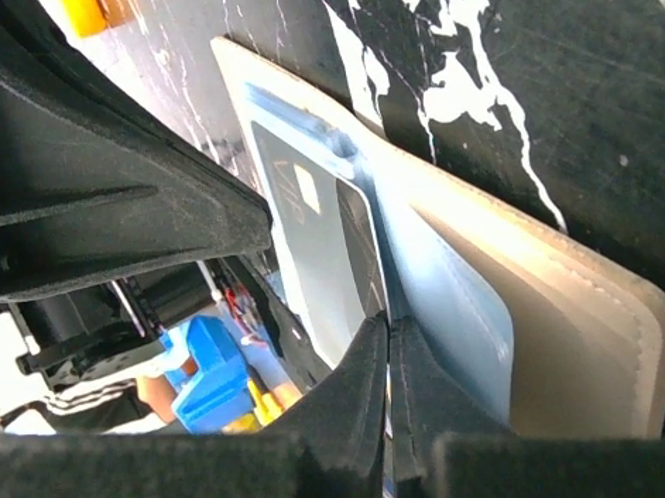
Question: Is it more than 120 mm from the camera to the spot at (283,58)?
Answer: Yes

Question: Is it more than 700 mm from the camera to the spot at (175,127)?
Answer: No

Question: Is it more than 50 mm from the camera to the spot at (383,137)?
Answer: Yes

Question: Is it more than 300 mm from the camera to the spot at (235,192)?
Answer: No

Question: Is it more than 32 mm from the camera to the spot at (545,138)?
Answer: Yes

